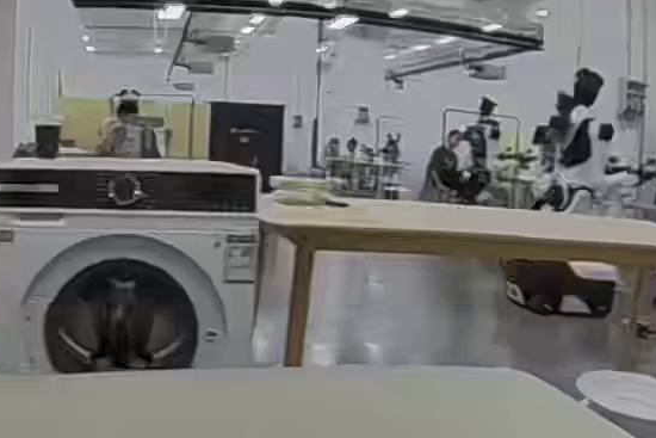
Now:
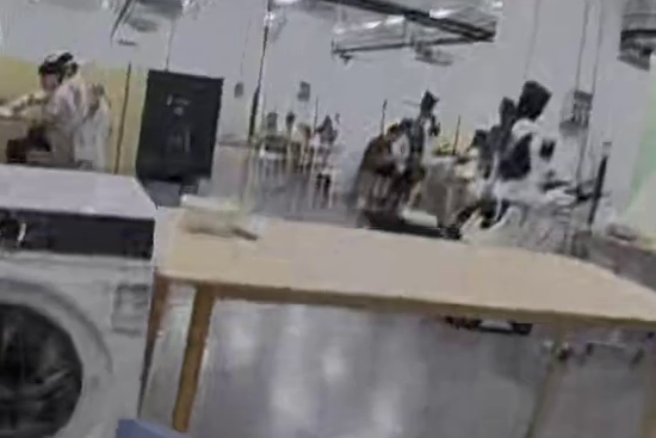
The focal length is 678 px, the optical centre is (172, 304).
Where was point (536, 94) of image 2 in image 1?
[589, 81]
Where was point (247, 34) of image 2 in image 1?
[301, 67]
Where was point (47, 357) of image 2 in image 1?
[157, 329]
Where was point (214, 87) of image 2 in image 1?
[275, 115]
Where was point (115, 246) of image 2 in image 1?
[222, 201]
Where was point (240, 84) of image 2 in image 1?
[299, 115]
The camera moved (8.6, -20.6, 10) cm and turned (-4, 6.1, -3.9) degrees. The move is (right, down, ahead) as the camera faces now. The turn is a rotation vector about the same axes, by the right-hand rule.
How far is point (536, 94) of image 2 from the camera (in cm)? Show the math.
In image 1: (589, 81)
Lens distortion: too large to triangulate
Depth by eye ≈ 368.4 cm
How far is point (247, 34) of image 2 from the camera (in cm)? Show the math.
In image 1: (301, 67)
Lens distortion: too large to triangulate
Depth by eye ≈ 800.0 cm
